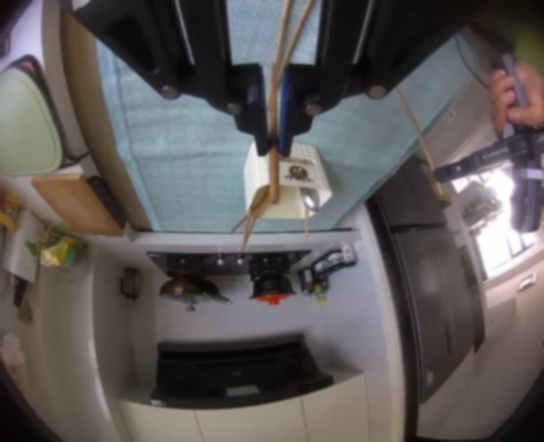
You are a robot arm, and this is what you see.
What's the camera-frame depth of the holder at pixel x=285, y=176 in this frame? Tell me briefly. The camera is 38.8 cm from the holder at pixel x=285, y=176.
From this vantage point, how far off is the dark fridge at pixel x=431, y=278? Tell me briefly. I'd estimate 92.6 cm.
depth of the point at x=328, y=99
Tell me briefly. Around 7.0 cm.
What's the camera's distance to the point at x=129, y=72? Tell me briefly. 23.5 cm.
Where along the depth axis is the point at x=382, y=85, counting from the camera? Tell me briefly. That's 6.0 cm.
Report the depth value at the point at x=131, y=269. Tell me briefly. The camera is 96.9 cm from the point at x=131, y=269.
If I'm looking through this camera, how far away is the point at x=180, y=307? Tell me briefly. It's 107.8 cm away.
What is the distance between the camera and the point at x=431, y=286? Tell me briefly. Approximately 89.9 cm.
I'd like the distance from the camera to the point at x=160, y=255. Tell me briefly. Approximately 79.1 cm.
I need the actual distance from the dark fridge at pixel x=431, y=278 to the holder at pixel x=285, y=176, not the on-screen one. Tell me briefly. 115.5 cm
